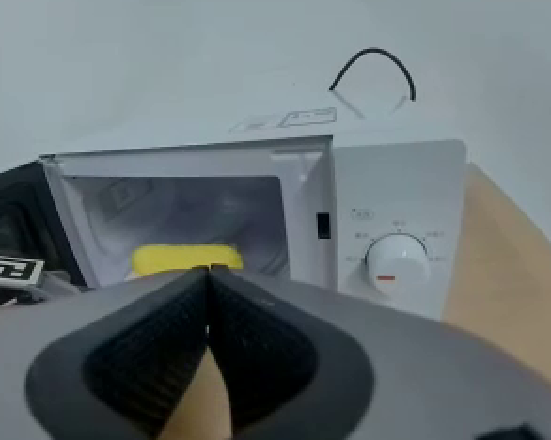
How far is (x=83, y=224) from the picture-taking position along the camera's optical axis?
1.052 feet

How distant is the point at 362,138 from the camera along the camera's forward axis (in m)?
0.171

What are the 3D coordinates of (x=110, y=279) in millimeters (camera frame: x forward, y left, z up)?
(371, 225, -96)

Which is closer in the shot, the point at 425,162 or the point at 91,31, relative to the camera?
the point at 425,162

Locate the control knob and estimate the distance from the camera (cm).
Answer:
(399, 256), 17.5 cm

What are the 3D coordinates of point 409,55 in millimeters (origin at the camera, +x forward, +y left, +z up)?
(575, -330, 355)

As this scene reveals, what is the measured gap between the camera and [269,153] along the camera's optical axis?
0.205 metres

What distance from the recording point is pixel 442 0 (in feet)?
1.614

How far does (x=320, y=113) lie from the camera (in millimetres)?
248

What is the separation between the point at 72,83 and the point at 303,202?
106.1cm

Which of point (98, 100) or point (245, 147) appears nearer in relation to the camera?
point (245, 147)

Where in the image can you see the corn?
[185,256]

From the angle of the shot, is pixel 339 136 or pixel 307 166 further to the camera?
pixel 307 166

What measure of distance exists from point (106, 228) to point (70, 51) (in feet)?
2.774

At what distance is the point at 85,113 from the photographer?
84.1 cm

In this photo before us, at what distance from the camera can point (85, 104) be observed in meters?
0.821

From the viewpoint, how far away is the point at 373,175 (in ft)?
0.546

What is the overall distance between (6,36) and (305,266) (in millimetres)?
1563

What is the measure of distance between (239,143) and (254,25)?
57.1 cm
